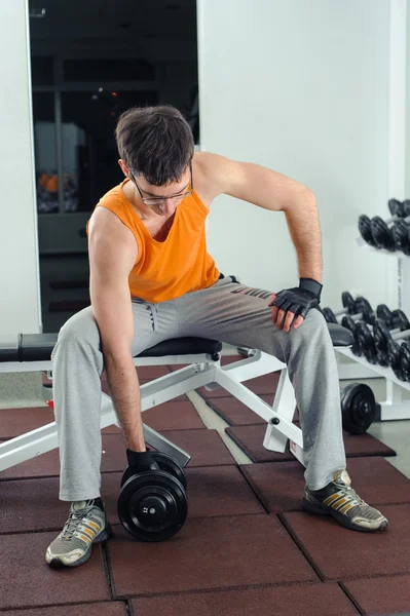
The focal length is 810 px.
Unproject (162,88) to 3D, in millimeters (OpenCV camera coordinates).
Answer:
(-197, -1026, 3799)

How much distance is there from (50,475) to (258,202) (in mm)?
977

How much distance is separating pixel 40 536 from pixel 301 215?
39.8 inches

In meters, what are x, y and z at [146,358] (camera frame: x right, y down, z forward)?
(-0.15, 0.13, 2.12)

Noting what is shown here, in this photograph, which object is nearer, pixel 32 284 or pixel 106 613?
pixel 106 613

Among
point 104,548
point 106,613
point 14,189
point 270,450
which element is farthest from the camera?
point 14,189

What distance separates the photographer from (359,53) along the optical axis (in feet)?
12.7

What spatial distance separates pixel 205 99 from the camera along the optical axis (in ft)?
12.5

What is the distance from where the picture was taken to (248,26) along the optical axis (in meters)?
3.77

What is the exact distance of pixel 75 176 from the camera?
3822 mm

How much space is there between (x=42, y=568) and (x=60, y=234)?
2306mm

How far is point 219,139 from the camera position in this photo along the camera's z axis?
3.83m

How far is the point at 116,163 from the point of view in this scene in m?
3.86

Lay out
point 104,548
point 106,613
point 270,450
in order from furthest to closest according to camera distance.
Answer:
point 270,450 → point 104,548 → point 106,613

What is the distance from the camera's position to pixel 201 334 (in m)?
2.17

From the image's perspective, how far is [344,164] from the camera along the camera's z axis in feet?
12.9

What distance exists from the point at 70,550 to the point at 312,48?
9.30ft

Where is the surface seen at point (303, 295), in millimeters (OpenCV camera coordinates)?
(244, -32, 2010)

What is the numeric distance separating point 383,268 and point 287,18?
128 cm

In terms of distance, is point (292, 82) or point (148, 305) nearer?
point (148, 305)

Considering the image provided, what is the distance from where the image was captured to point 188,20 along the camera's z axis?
12.4 ft

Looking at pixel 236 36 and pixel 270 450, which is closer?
pixel 270 450

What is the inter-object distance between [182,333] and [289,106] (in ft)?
6.71
